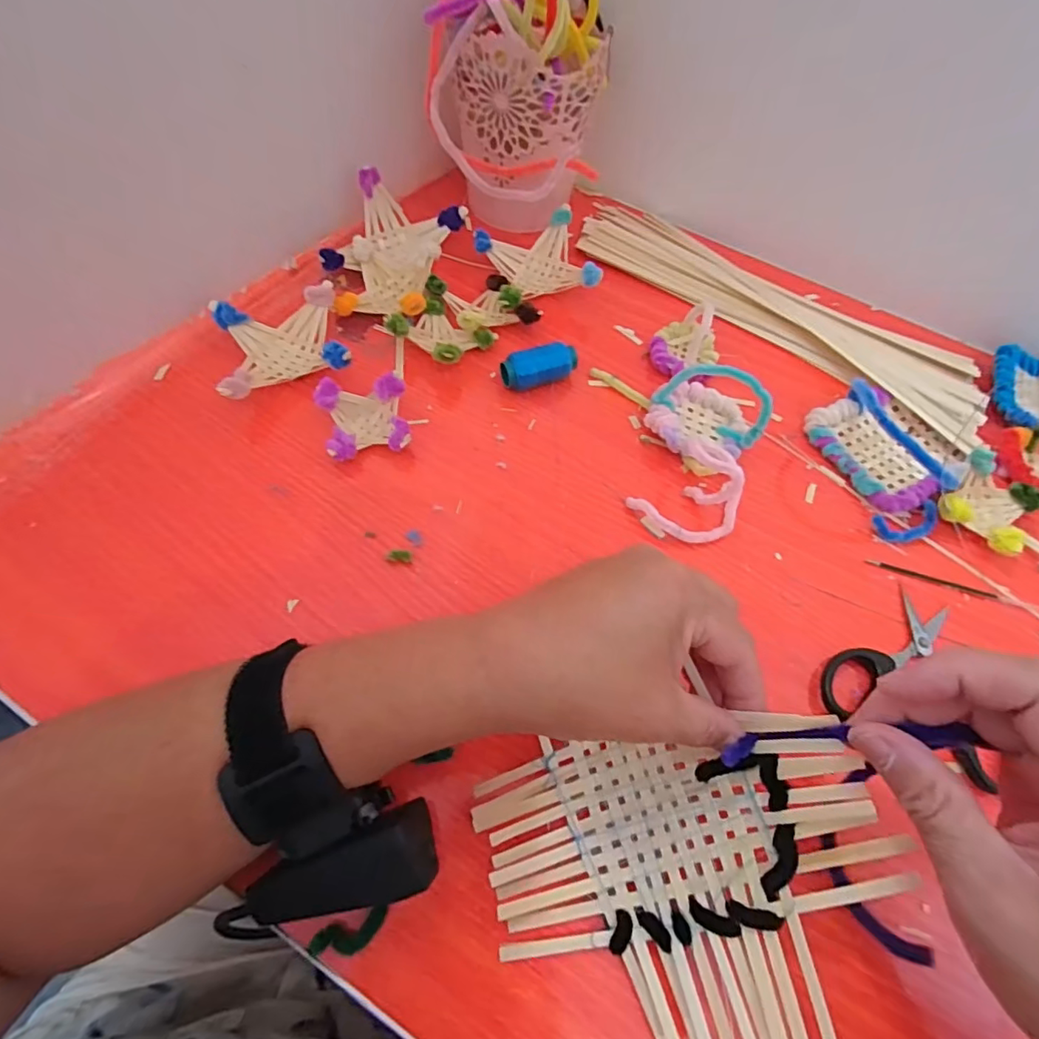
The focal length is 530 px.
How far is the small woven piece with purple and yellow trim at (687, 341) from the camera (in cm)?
40.5
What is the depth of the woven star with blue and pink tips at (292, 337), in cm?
37.7
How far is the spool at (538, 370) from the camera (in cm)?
39.4
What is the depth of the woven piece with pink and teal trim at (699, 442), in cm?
34.7
